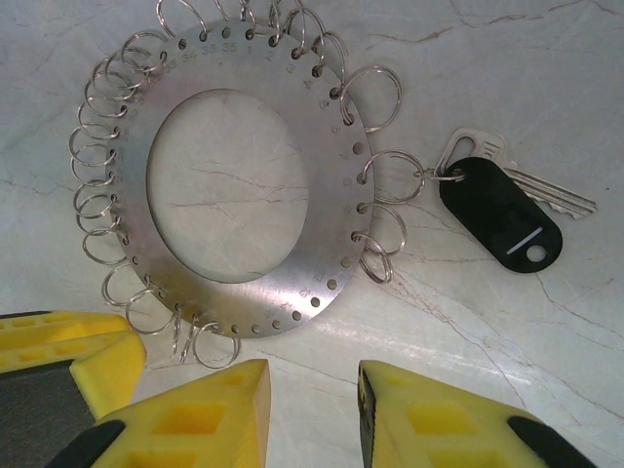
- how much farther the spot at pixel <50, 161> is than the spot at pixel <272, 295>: 39mm.
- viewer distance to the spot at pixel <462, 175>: 137mm.
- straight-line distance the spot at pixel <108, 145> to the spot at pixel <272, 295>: 116mm.
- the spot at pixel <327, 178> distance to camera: 158mm.
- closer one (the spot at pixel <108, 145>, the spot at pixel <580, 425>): The spot at pixel <580, 425>.
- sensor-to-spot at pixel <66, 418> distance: 128mm.
